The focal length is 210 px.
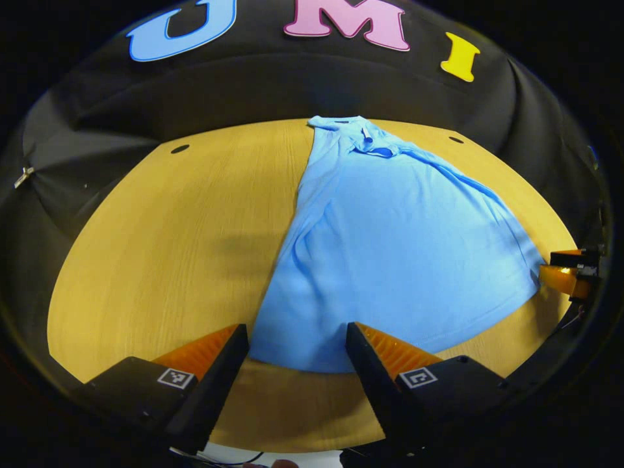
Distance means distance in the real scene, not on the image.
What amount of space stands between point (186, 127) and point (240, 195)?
477 mm

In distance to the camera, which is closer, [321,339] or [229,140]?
[321,339]

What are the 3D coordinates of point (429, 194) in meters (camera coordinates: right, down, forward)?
(0.164, -0.063, 0.252)

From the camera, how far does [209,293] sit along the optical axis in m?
0.159

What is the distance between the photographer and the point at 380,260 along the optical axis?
182 mm

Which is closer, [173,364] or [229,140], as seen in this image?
[173,364]

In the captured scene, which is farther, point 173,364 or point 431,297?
point 431,297

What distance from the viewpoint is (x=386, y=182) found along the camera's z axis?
26.9 centimetres

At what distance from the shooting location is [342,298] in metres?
0.158

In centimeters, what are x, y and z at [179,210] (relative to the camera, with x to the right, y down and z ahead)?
(-17.8, -3.7, 23.9)

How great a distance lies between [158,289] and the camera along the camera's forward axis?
0.512 feet

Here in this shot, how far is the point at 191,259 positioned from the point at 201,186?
0.155 m

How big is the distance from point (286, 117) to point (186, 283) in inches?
22.93

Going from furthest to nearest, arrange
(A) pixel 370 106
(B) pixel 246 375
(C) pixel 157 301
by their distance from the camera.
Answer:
(A) pixel 370 106 → (C) pixel 157 301 → (B) pixel 246 375

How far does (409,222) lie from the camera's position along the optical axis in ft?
0.705

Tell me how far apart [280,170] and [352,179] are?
4.31 inches

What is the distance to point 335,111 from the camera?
52.6cm

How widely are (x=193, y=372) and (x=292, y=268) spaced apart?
12.3cm

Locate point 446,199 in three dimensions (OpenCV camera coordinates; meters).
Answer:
(0.189, -0.056, 0.245)

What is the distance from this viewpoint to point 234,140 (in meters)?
0.417

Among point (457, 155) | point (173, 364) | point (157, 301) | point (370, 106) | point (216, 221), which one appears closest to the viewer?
point (173, 364)

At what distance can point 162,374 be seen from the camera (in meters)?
0.054

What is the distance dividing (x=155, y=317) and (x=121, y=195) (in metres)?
0.337
